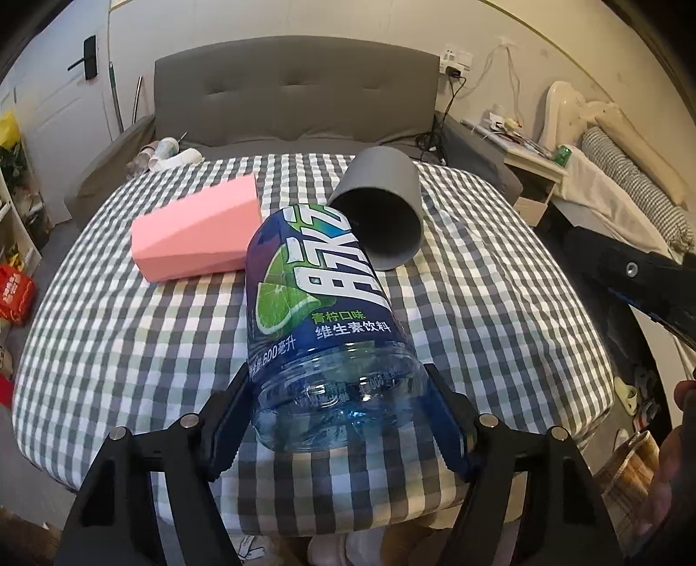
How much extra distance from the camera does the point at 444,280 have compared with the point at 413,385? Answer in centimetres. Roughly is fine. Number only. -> 11
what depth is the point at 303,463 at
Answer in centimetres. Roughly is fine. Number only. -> 12
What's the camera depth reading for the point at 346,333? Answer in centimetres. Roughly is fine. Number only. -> 9
